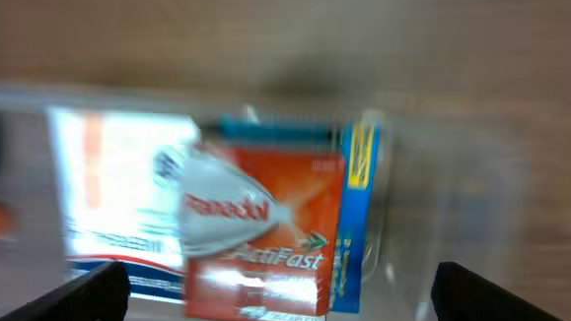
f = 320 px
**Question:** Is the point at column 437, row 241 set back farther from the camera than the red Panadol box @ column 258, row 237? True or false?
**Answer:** True.

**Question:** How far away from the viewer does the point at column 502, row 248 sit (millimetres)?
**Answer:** Roughly 205 millimetres.

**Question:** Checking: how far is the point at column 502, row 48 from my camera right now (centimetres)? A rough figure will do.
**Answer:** Roughly 18 centimetres.

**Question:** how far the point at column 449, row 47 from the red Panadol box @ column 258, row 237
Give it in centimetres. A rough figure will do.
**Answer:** Roughly 15 centimetres.

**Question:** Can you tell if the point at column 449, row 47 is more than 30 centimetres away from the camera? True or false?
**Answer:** False.

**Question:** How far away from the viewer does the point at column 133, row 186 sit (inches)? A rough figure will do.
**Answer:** Roughly 6 inches.

